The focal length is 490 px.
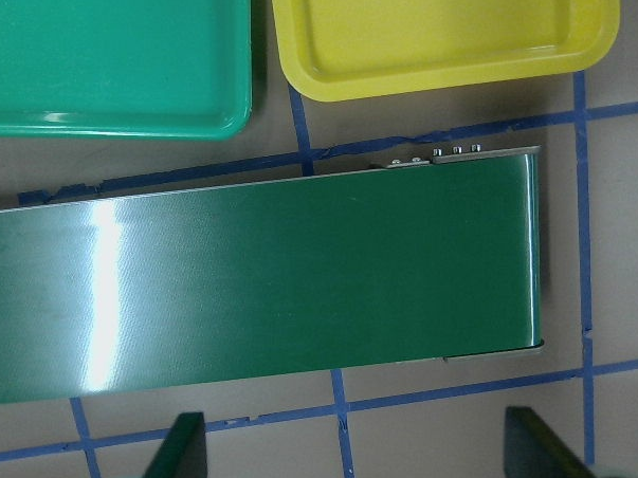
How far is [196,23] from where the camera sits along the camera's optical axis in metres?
0.394

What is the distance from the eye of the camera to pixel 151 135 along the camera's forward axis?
0.386 m

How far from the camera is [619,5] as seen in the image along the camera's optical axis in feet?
1.233

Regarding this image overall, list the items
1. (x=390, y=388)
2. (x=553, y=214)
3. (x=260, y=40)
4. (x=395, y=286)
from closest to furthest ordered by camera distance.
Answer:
(x=395, y=286) → (x=260, y=40) → (x=553, y=214) → (x=390, y=388)

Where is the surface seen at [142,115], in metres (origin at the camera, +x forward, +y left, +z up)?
(0.403, 0.145, 0.101)

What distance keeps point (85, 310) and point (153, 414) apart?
14.8 cm

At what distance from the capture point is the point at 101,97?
1.324ft

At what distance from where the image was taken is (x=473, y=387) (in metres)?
0.468

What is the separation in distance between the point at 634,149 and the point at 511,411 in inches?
15.05

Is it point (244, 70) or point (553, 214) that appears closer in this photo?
point (244, 70)

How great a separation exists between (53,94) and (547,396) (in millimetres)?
519

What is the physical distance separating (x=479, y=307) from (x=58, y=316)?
31.8 cm

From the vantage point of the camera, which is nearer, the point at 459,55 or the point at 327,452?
the point at 459,55

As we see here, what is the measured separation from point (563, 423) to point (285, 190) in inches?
14.26

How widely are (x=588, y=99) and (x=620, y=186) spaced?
8.2cm

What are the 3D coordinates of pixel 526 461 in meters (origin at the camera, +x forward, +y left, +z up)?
(0.129, -0.055, -0.059)

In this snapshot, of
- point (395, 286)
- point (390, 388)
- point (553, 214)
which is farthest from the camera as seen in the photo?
point (390, 388)

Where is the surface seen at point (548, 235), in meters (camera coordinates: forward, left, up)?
(0.440, -0.205, 0.003)

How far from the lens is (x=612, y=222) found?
44.0 cm

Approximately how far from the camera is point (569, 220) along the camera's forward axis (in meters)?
0.438

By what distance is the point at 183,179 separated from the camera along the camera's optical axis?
1.378 ft

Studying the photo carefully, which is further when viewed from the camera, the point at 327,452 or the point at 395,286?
the point at 327,452

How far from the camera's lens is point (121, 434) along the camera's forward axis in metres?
0.466
